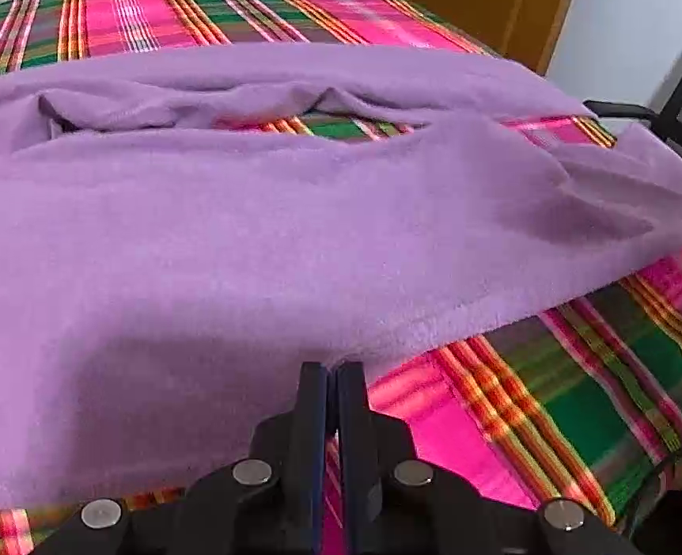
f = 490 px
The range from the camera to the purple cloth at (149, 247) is 19.3 centimeters.
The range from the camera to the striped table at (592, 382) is 20.0 centimeters.
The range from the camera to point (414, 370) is 19.3 centimeters.
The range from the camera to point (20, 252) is 18.0 centimeters.
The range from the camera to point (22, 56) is 34.5 centimeters.
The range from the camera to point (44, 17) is 41.9 centimeters.
